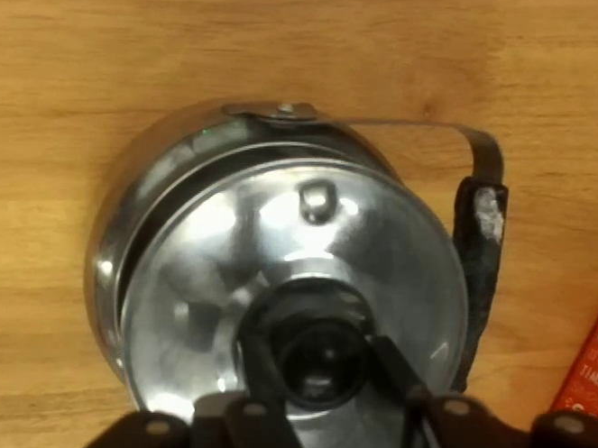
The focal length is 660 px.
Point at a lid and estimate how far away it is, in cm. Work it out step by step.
Location: (301, 218)
Opposite edges: (124, 300), (459, 264)
Size in pixels = sqrt((459 - 124)^2 + (300 - 264)^2) = 337 px
Physical size ≈ 9.2 cm
Depth = focal length * physical size / size in pixels = 660 * 9.2 / 337 = 18.0 cm
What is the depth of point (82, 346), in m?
0.275
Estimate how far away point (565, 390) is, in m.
0.306
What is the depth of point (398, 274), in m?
0.177
